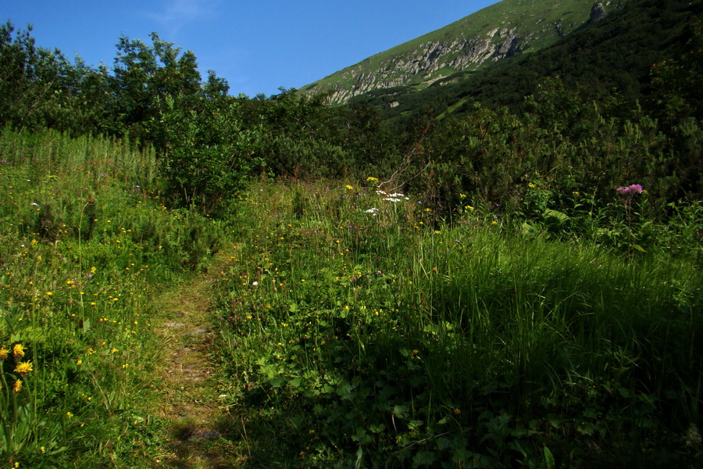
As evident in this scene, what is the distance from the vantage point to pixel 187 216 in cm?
592

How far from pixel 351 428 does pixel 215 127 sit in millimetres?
6334

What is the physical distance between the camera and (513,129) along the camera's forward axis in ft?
21.8

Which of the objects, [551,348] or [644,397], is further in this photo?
[551,348]

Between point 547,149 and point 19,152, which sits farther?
point 19,152

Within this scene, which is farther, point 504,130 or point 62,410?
point 504,130

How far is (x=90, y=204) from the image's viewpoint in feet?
17.0

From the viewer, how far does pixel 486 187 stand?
18.5ft

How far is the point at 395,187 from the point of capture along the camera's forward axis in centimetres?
745

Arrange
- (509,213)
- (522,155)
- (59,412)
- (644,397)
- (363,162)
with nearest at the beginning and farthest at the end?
1. (644,397)
2. (59,412)
3. (509,213)
4. (522,155)
5. (363,162)

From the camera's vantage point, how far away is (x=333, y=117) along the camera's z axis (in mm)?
23781

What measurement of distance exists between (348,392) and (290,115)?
696 inches

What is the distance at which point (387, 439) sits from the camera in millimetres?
2055

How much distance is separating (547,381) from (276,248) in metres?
3.89

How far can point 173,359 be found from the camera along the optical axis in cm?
315

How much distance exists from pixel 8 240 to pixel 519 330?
5351mm

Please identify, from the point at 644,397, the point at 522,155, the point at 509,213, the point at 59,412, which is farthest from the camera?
the point at 522,155

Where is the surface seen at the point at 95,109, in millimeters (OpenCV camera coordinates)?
(-8710, -4269, 12047)

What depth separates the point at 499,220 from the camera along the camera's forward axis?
532cm

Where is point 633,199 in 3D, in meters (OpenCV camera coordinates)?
(3.73, -0.46, 4.67)

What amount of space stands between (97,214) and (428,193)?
5.07 metres

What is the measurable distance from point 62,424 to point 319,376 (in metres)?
1.52

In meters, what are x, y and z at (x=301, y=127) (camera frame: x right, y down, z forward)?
(-2.57, -5.43, 18.03)
